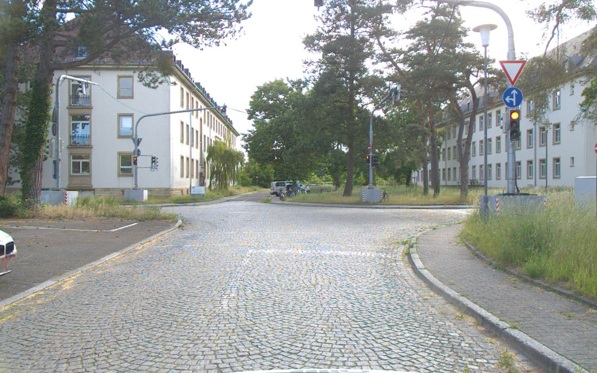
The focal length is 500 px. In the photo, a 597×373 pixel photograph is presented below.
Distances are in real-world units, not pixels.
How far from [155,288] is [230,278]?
3.98ft

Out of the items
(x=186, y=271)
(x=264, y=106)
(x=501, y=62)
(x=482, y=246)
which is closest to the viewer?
(x=186, y=271)

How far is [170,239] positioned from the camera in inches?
572

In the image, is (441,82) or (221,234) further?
(441,82)

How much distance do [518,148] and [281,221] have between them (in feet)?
168

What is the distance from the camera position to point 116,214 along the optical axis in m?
19.9

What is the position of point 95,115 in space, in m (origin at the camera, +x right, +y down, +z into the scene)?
(-19.48, -6.09, 47.06)

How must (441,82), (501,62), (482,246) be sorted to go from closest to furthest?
1. (482,246)
2. (501,62)
3. (441,82)

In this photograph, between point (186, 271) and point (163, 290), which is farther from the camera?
point (186, 271)

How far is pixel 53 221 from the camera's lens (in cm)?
1843

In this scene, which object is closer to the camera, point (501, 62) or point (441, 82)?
point (501, 62)

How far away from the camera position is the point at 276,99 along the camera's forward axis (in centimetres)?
5620

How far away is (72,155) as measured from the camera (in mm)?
47161

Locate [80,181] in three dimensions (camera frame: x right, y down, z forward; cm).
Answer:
(-2091, -21, 4702)

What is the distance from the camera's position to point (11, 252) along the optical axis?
7552mm

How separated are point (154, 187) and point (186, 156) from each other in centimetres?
799

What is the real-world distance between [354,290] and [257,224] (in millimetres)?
11516

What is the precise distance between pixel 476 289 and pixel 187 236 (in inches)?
389

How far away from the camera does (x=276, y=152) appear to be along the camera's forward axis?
55.3 meters

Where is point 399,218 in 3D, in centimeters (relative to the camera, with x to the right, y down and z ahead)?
(434, 152, 2265)

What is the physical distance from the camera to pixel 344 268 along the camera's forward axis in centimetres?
928

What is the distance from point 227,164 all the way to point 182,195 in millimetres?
14817

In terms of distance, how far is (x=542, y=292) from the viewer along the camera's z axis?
6741mm
